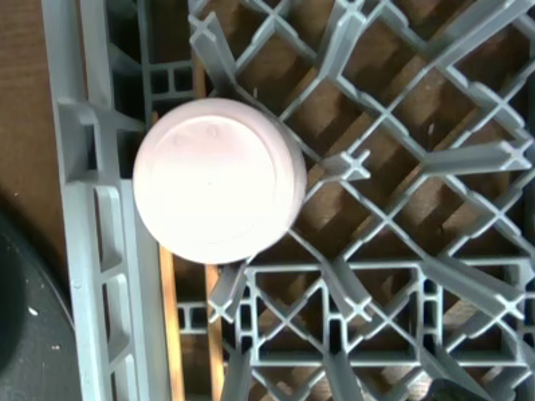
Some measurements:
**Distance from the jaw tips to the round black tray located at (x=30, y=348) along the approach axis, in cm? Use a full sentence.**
The axial distance from the jaws to the round black tray located at (x=30, y=348) is 16.3 cm.

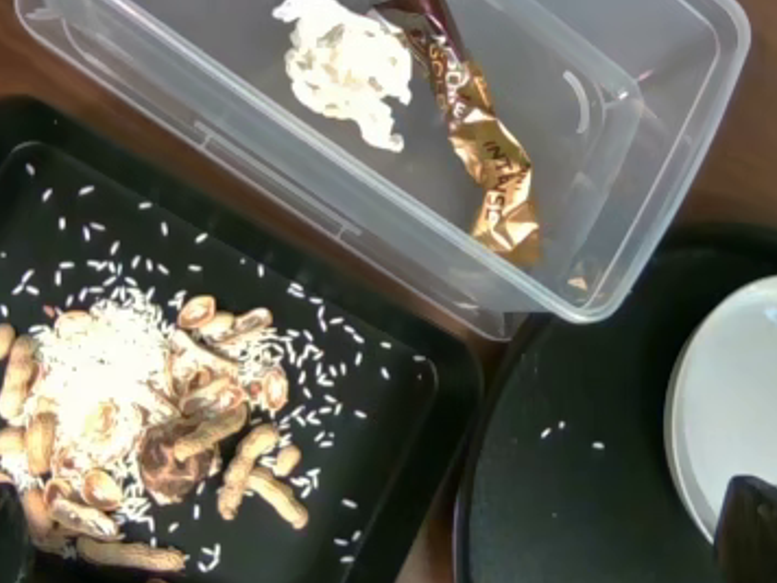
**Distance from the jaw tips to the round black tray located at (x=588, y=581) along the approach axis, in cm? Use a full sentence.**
The axial distance from the jaws to the round black tray located at (x=588, y=581) is 20.7 cm.

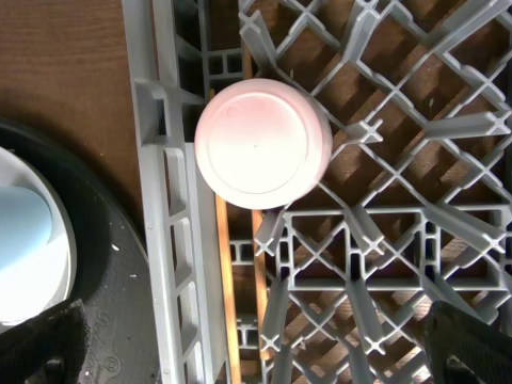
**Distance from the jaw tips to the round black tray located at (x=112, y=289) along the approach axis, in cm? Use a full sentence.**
The axial distance from the jaws to the round black tray located at (x=112, y=289) is 16.0 cm.

